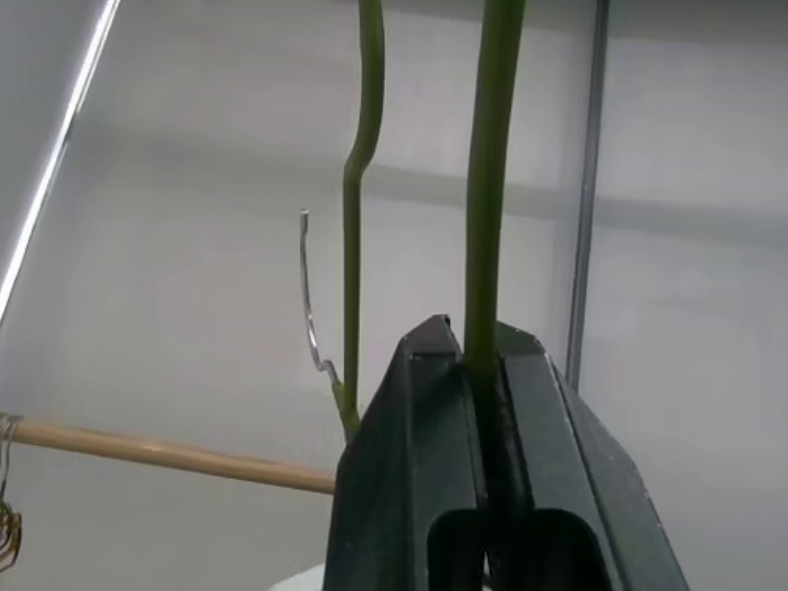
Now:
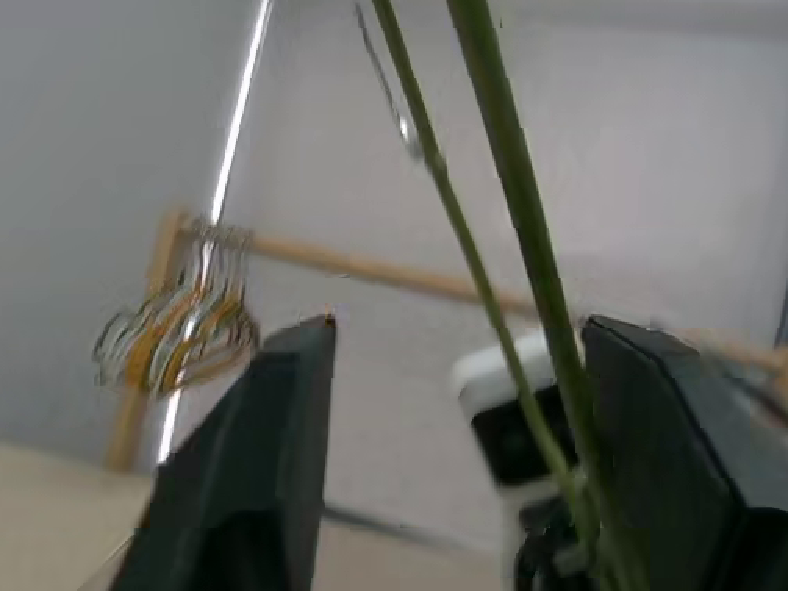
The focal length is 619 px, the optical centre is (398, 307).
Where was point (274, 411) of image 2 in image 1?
on the gripper
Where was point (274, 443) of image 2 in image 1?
on the gripper
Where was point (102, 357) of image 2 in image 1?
out of view
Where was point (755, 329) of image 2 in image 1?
hidden
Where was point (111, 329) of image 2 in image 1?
out of view
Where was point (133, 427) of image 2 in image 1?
out of view
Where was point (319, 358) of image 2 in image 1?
on the gripper
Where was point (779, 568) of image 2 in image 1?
on the gripper
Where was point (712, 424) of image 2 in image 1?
on the gripper
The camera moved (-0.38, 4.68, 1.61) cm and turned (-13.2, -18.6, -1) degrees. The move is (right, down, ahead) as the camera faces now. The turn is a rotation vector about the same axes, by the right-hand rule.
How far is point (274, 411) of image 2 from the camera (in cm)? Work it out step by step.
Match in image 1: it moves with the camera, so can't triangulate
Depth ≈ 7.1 cm
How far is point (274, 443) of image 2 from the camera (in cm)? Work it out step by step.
Match in image 1: it moves with the camera, so can't triangulate
Depth ≈ 6.8 cm
